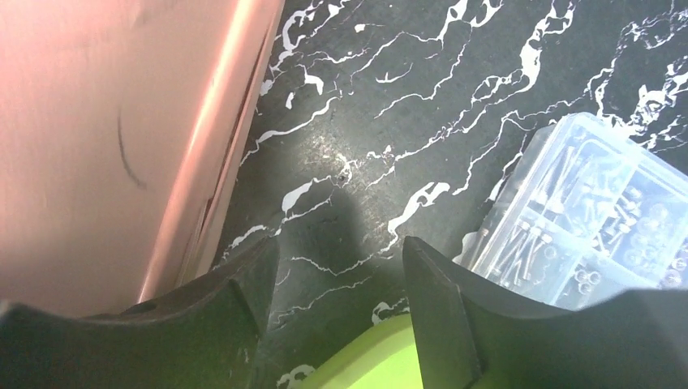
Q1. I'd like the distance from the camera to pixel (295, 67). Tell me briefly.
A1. About 234 mm.

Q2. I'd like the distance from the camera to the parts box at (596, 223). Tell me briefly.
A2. About 233 mm.

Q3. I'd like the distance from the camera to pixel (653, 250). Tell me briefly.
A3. About 229 mm.

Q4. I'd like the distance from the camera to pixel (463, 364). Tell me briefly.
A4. About 80 mm.

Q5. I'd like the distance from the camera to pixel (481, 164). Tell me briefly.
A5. About 245 mm.

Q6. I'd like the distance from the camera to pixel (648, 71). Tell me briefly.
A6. About 251 mm.

